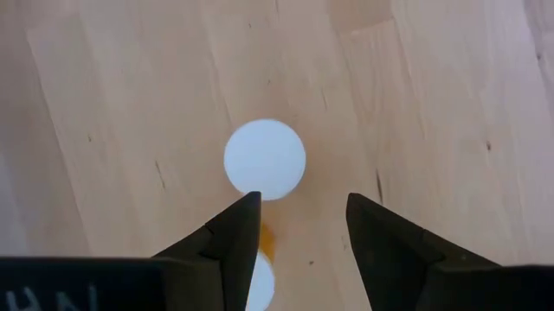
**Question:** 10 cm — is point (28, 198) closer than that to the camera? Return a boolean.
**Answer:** False

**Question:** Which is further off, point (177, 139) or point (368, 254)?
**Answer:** Seen from the camera, of point (177, 139) and point (368, 254) the further one is point (177, 139).

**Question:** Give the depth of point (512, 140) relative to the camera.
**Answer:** In camera coordinates, point (512, 140) has a depth of 20.5 cm.

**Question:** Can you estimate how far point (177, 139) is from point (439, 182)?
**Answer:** From point (439, 182) to point (177, 139) it is 20.3 cm.

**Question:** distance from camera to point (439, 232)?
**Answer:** The distance between the lens and point (439, 232) is 21.1 cm.

